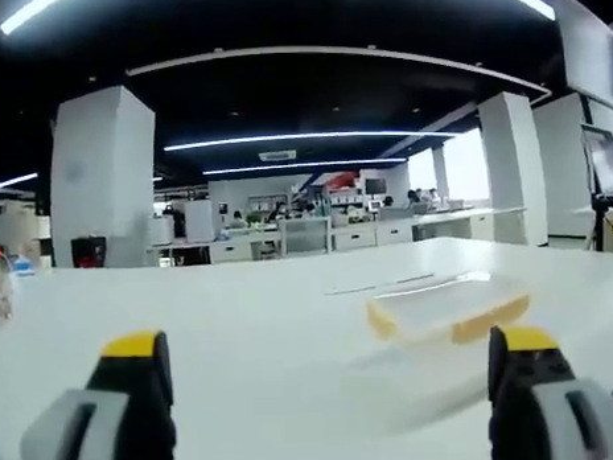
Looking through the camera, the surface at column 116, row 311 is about 547 millimetres away.
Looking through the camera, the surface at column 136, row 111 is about 2725 millimetres away.
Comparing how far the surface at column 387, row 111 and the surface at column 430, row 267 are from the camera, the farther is the surface at column 387, row 111.
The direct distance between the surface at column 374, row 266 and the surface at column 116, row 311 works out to 774 millimetres.
